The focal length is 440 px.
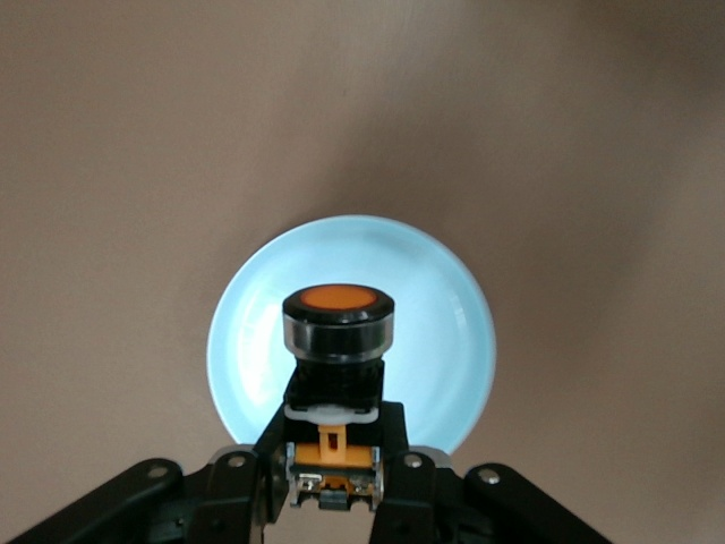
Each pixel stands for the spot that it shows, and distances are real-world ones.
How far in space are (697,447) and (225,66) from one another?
43.6 cm

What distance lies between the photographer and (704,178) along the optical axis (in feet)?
1.02

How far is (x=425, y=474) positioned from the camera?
0.367 feet

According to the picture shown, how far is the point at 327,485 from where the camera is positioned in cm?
13.5

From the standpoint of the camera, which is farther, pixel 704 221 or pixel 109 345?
pixel 704 221

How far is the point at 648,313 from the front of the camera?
0.32 metres

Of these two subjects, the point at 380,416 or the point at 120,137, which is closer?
the point at 380,416

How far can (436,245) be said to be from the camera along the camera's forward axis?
0.29m

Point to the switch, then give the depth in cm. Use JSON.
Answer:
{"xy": [337, 340], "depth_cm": 12.7}

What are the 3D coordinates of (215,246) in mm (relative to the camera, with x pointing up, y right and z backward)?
(20, -98, -287)

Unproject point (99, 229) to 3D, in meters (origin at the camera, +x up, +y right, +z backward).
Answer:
(0.030, -0.171, -0.279)

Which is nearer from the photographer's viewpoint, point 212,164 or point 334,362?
point 334,362

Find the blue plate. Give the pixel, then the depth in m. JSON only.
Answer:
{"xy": [446, 306], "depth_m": 0.298}

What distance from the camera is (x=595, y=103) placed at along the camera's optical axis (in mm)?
299

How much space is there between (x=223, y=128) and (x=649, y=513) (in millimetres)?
420

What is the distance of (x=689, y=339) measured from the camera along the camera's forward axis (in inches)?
12.76

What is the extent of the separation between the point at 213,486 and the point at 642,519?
0.37m

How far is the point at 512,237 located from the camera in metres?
0.30

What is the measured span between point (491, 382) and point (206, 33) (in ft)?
0.95
